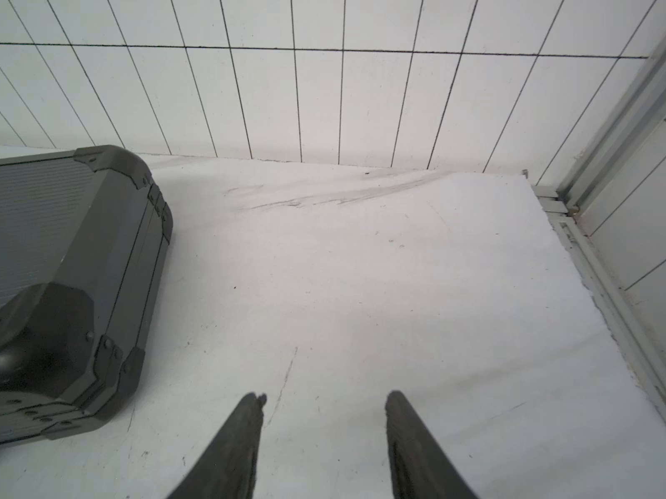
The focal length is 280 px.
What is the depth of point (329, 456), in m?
0.190
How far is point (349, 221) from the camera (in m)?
0.348
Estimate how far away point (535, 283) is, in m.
0.289
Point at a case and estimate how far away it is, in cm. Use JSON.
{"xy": [63, 337], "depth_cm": 14.8}
